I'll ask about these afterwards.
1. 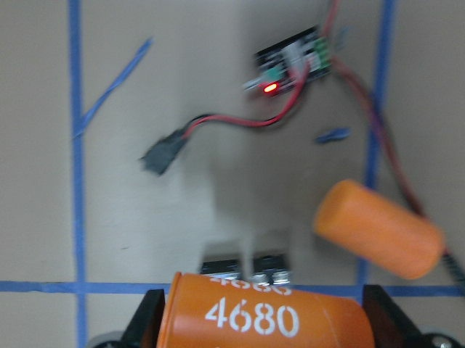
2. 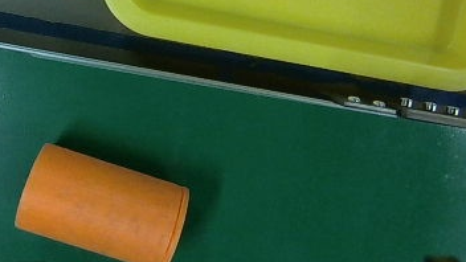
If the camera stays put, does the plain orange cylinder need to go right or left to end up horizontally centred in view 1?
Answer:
left
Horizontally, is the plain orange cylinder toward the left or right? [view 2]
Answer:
left
